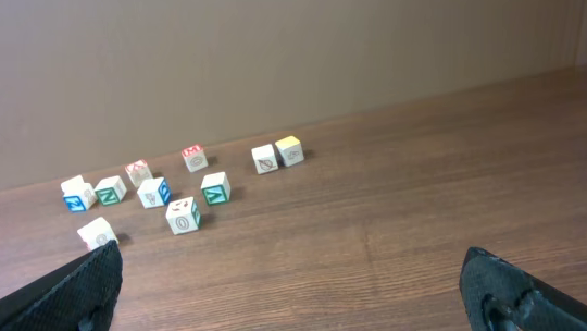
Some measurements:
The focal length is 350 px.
Question: I'm about to grab the cat-picture cube located at (215,188). How wide is it?
Answer: I'd put it at 3.5 centimeters.

Question: Say the depth of the cat-picture cube located at (215,188).
Answer: Maybe 45.6 centimeters.

